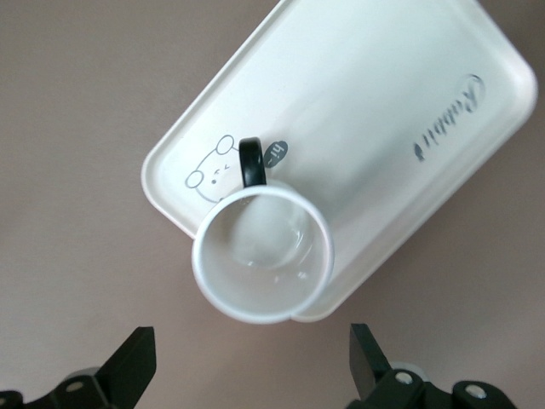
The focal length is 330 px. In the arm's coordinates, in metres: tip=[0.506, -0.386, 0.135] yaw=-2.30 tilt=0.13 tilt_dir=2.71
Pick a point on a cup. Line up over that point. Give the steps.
Cup: at (262, 256)
Going straight down, the gripper lands at: (258, 241)
Gap right in the image ~ 0.004 m
Gap up in the image ~ -0.015 m
Image right, in the arm's axes = (cos(yaw), sin(yaw)) = (cos(-2.30), sin(-2.30)) = (-0.666, -0.746)
Image up, in the arm's axes = (-sin(yaw), cos(yaw)) = (0.746, -0.666)
Move = gap right * image right + gap up * image up = 0.004 * (-0.666, -0.746) + (-0.015) * (0.746, -0.666) = (-0.014, 0.007) m
Goal = tip + move = (0.506, -0.386) + (-0.014, 0.007) = (0.492, -0.379) m
Length of the move = sqrt((-0.014)**2 + 0.007**2) = 0.016 m
Lined up to begin with (within 0.02 m)? 0.016 < 0.02, so yes
